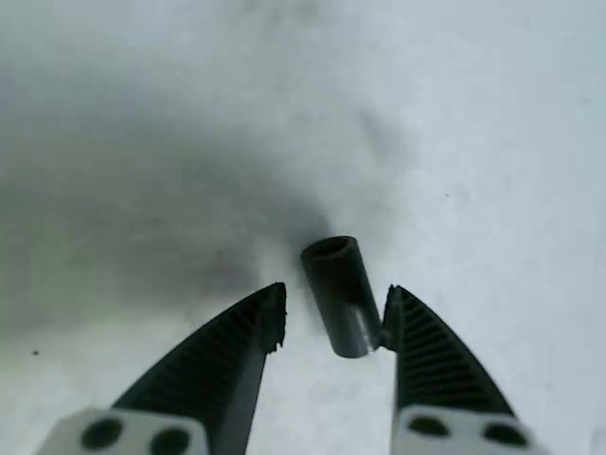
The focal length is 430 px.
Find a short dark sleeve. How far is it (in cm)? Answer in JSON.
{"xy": [340, 297], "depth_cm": 11.7}
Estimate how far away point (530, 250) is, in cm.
18.1
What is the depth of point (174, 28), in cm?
10.0
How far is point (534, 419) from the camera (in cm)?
19.5
